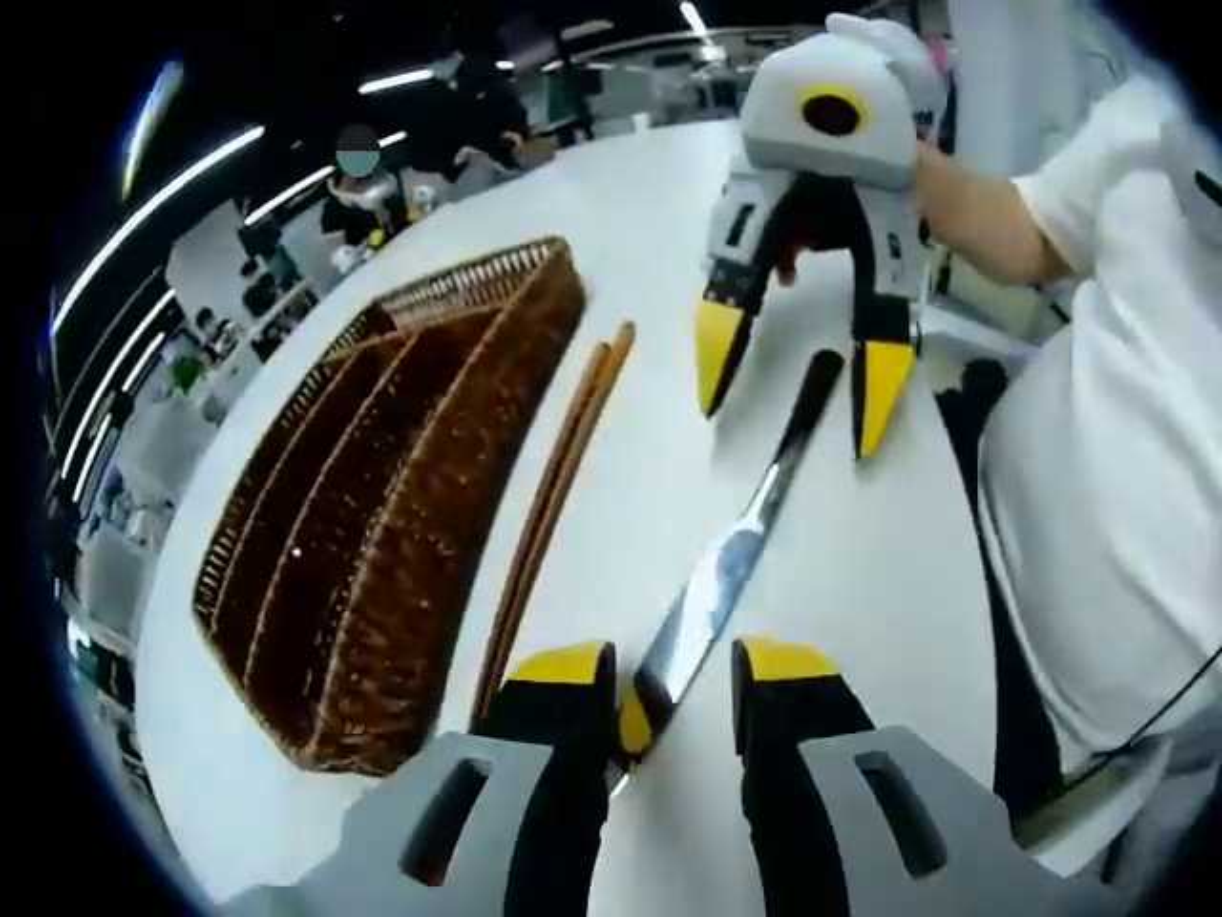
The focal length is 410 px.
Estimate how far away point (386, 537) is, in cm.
12.6
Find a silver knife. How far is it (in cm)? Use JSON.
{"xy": [697, 616], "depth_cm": 13.8}
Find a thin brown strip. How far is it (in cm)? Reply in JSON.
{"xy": [604, 363], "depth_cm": 22.7}
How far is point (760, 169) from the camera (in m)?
0.144
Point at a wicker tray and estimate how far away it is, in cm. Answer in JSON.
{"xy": [340, 568], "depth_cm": 16.8}
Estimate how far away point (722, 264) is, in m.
0.154
